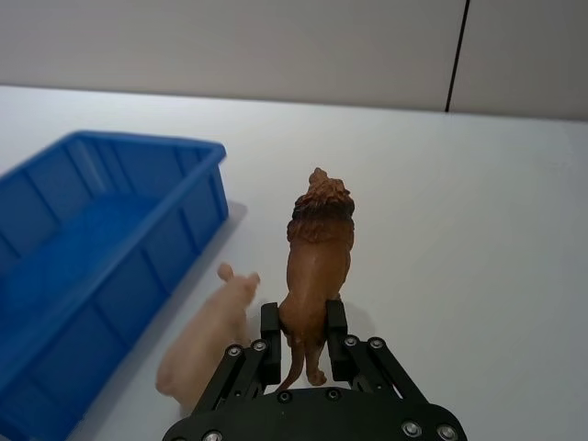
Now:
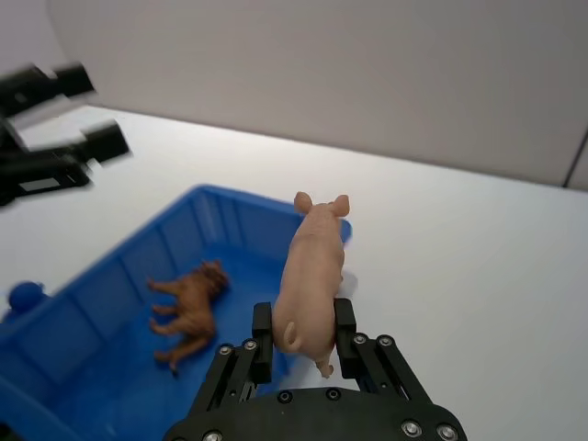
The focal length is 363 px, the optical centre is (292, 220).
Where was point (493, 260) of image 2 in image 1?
[376, 177]
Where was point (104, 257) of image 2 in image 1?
out of view
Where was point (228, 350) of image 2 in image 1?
on the gripper
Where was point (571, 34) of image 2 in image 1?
out of view
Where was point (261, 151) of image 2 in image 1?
[160, 109]
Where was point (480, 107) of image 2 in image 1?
[361, 41]
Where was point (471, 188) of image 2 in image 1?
[362, 121]
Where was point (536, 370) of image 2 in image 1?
[404, 260]
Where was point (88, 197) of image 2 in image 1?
out of view
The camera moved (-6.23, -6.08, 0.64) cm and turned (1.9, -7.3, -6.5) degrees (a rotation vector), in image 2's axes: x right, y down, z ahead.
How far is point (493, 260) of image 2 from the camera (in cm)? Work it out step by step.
In image 1: (376, 177)
Lens distortion: small
With the camera's turn undone = (376, 177) rotated by (-1.9, 7.3, 6.5) degrees = (430, 201)
Disparity in x = 430 − 493 = -63 px
Pixels from centre = 430 − 292 = 138 px
Depth = (focal length × move right − pixels from centre × move ahead) ÷ disparity = (363 × (-6.23) − 138 × 0.64) ÷ (-63) = (-2261.49 − 88.32) ÷ (-63) = -2349.81 ÷ (-63) = 37.3 cm
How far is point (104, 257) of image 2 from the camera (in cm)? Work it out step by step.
In image 1: out of view, so can't triangulate
Estimated depth ≈ 30.6 cm
